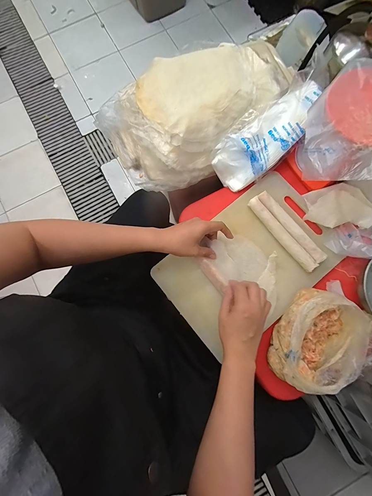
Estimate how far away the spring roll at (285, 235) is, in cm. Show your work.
Endpoints: (251, 199), (313, 270)
Actual span ≈ 21.5 cm
Apparent span = √((313 − 251)² + (270 − 199)²) = 94 px
Focal length ≈ 230 px
Depth = focal length × actual span ÷ apparent span = 230 × 21.5 ÷ 94 = 52.6 cm
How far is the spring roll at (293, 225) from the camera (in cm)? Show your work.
Endpoints: (260, 194), (323, 261)
Actual span ≈ 21.0 cm
Apparent span = √((323 − 260)² + (261 − 194)²) = 92 px
Depth = focal length × actual span ÷ apparent span = 230 × 21.0 ÷ 92 = 52.5 cm
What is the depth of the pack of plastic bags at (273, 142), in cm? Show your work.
Endpoints: (215, 172), (322, 92)
Actual span ≈ 29.4 cm
Apparent span = √((322 − 215)² + (172 − 92)²) = 134 px
Depth = focal length × actual span ÷ apparent span = 230 × 29.4 ÷ 134 = 50.5 cm
